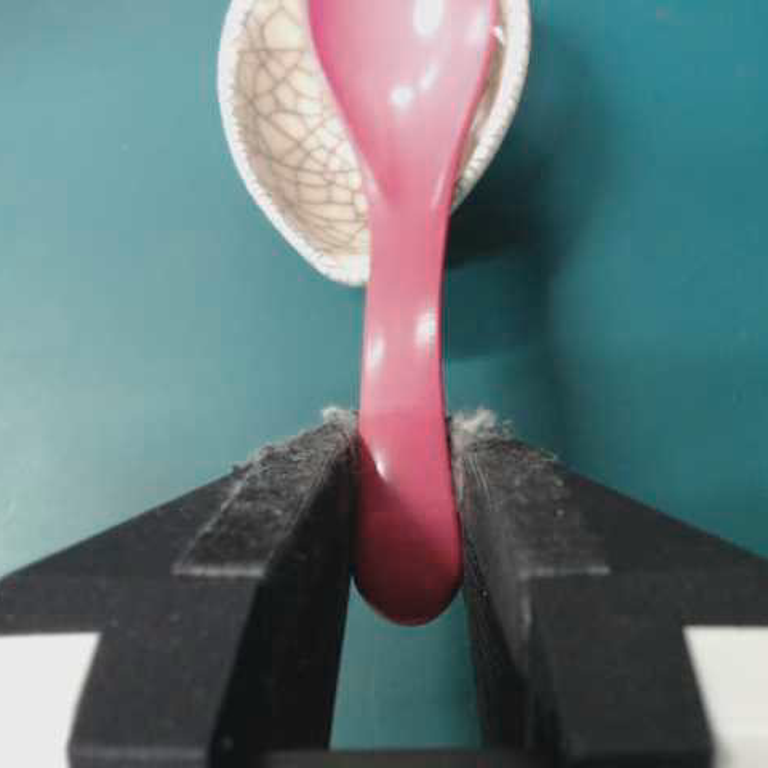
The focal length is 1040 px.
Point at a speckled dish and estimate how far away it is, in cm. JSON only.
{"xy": [292, 152], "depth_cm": 21.9}
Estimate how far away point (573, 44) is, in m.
0.234
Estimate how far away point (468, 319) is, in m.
0.210
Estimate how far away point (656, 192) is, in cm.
21.6
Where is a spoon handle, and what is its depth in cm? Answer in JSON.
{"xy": [410, 528], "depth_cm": 15.5}
